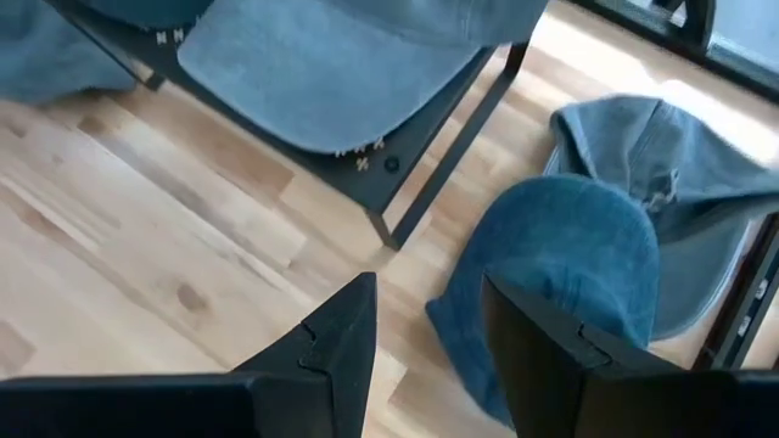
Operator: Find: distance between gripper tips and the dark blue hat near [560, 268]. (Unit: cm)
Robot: Approximately 22.1 cm.
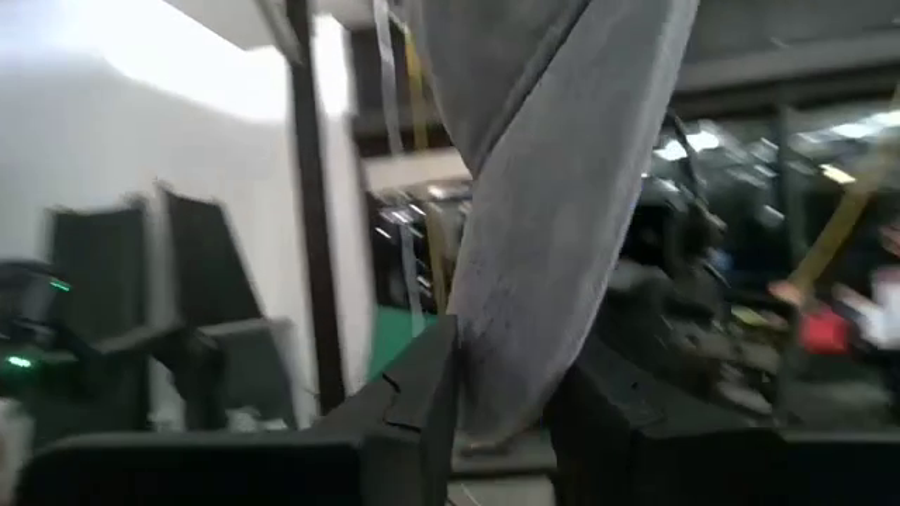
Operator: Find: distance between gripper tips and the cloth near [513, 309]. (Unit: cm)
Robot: Approximately 1.4 cm.
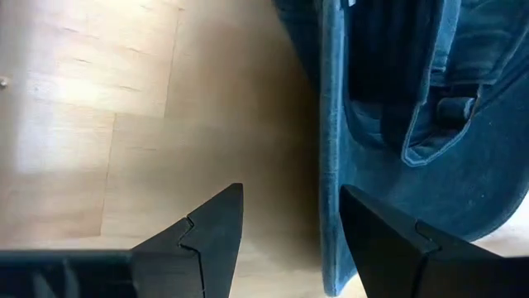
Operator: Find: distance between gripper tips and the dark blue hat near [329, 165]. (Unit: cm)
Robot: Approximately 3.2 cm.
